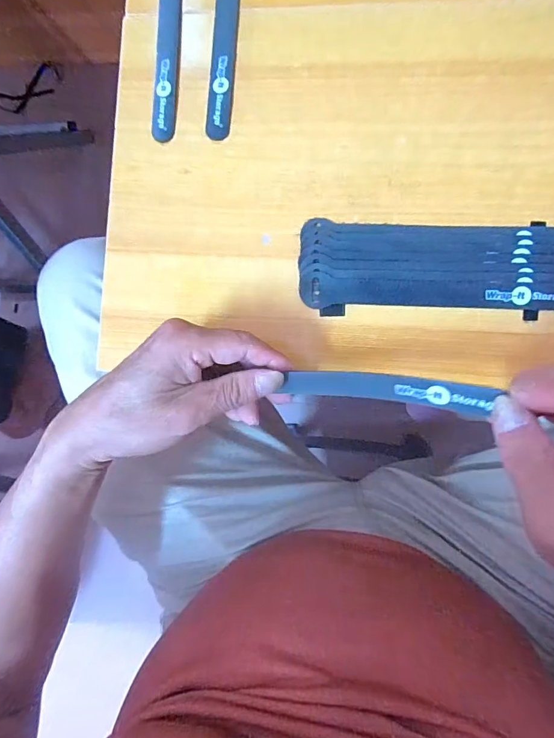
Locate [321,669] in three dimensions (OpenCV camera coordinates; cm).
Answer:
(2.6, 17.3, 25.5)

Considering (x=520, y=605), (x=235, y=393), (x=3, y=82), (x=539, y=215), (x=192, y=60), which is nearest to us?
(x=235, y=393)

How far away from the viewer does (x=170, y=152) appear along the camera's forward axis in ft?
1.08

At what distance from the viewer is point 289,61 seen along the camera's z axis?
0.31 m

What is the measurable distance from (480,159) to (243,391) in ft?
0.80

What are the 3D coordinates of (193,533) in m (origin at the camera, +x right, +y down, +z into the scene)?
(-0.073, 0.143, 0.379)

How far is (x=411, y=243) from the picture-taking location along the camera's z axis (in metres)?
0.30

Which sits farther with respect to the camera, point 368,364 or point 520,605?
point 520,605

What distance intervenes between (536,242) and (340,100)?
18.3 centimetres

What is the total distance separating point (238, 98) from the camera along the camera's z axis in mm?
317

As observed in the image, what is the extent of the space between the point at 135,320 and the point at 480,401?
259mm

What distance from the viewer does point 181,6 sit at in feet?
1.05

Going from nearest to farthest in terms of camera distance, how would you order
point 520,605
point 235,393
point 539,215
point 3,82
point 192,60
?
point 235,393 → point 539,215 → point 192,60 → point 520,605 → point 3,82

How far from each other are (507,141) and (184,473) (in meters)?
0.38

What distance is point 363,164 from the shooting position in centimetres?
30.7

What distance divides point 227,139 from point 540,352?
0.949 feet

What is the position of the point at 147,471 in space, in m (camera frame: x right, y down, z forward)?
(-0.119, 0.093, 0.393)

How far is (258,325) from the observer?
12.79 inches

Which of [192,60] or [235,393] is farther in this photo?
[192,60]

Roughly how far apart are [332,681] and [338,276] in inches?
10.02

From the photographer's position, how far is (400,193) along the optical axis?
0.30 m

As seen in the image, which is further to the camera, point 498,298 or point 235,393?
point 498,298

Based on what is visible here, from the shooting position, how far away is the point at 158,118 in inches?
12.85
